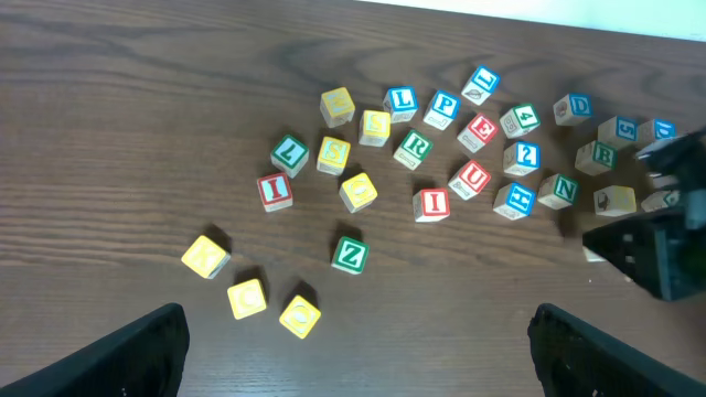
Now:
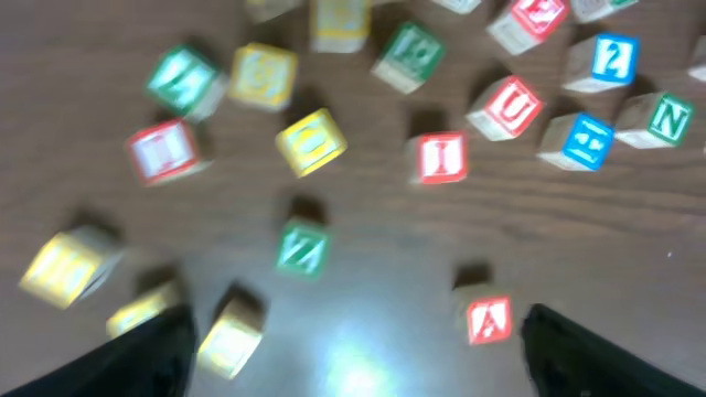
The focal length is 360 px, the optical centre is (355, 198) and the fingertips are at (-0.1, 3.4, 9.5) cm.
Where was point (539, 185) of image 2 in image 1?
[497, 229]
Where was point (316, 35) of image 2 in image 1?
[361, 135]
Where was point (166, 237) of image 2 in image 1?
[259, 248]
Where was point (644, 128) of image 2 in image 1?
[552, 193]
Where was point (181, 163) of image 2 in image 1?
[283, 197]
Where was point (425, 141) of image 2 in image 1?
[424, 192]
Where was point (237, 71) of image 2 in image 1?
[322, 148]
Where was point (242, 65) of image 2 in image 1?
[325, 145]
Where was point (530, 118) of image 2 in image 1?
[485, 182]
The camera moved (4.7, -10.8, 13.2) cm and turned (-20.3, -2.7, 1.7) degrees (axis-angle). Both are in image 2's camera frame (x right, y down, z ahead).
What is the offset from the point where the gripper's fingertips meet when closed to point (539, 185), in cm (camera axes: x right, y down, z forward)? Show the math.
In image 1: (497, 229)
Lens distortion: small
Corrected for the turn = (497, 229) rotated by (20.3, 2.7, -1.7) degrees = (522, 93)
Disparity in y = 93 − 185 = -92 px
Pixels from centre = 93 − 198 = -105 px
Depth = (focal length × move down − pixels from centre × move ahead) / disparity = (360 × (-10.8) − (-105) × 13.2) / (-92) = (-3888 − (-1386)) / (-92) = -2502 / (-92) = 27.2 cm
Right of the camera = (x − centre x) × depth / focal length = (539 − 355) × 27.2 / 360 = 13.9 cm
Down from the camera = (y − centre y) × depth / focal length = (185 − 198) × 27.2 / 360 = -1.0 cm
From the fingertips = (right, down, depth) − fingertips = (13.9, -1.0, 27.2) − (-0.1, 3.4, 9.5) = (14.0, -4.4, 17.7) cm
Between the fingers? no
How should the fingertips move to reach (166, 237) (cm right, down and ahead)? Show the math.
In image 1: (259, 248)
Lens distortion: small
Corrected for the turn = (259, 248) rotated by (20.3, 2.7, -1.7) degrees = (276, 122)
Disparity in y = 122 − 237 = -115 px
Pixels from centre = 122 − 198 = -76 px
Depth = (focal length × move down − pixels from centre × move ahead) / disparity = (360 × (-10.8) − (-76) × 13.2) / (-115) = (-3888 − (-1003.2)) / (-115) = -2884.8 / (-115) = 25.1 cm
Right of the camera ≈ -13.4 cm
Down from the camera ≈ 2.7 cm
From the fingertips = (right, down, depth) − fingertips = (-13.4, 2.7, 25.1) − (-0.1, 3.4, 9.5) = (-13.3, -0.7, 15.6) cm
Between the fingers? no
